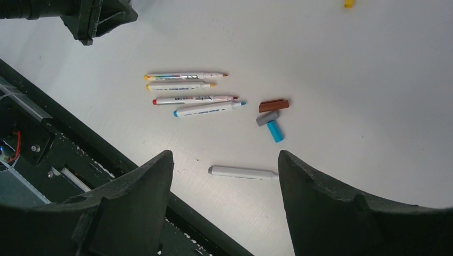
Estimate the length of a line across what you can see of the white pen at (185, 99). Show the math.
Real span ≈ 13.5 cm
Opposite edges: (152, 101), (237, 98)
Span in pixels = √((237 - 152)² + (101 - 98)²) = 85 px
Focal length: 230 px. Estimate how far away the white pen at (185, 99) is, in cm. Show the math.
Distance from the camera = focal length · real span / span in pixels = 230 · 13.5 / 85 = 36.5 cm
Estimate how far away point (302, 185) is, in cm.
10.4
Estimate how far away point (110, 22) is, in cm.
30.3
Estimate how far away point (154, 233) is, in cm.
11.1
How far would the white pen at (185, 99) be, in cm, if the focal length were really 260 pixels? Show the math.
Distance from the camera = focal length · real span / span in pixels = 260 · 13.5 / 85 = 41.3 cm
